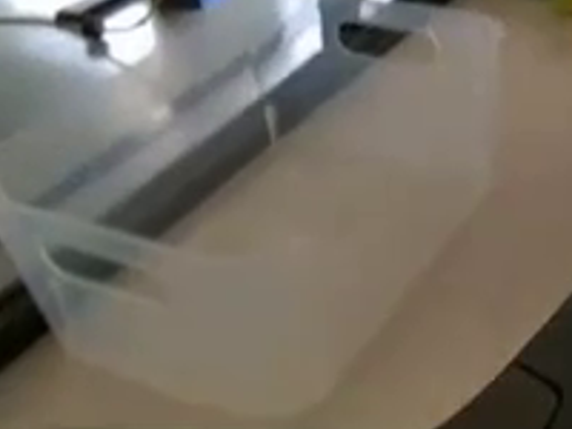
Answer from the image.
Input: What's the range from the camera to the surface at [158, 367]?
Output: 36.4 centimetres
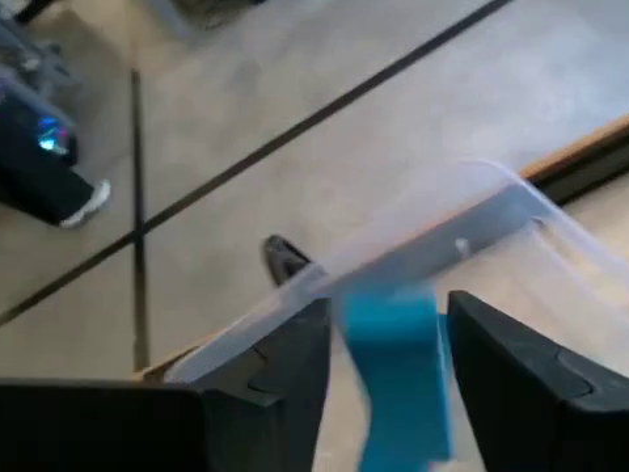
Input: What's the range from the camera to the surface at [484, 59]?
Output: 142.2 centimetres
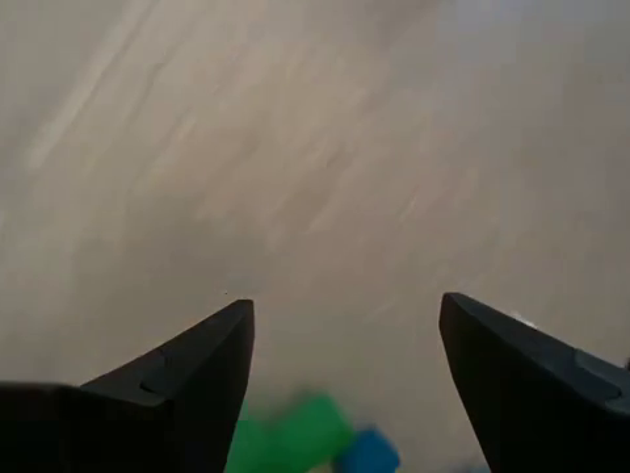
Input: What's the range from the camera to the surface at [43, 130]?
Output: 18.0 centimetres
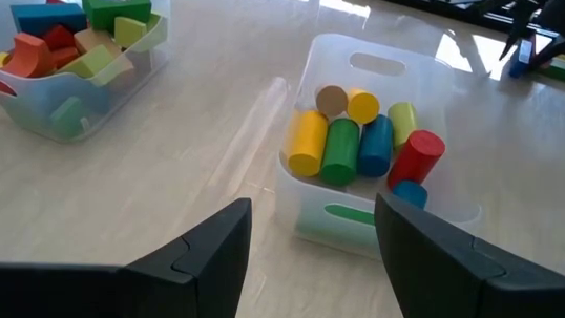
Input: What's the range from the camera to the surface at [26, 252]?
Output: 24.4 centimetres
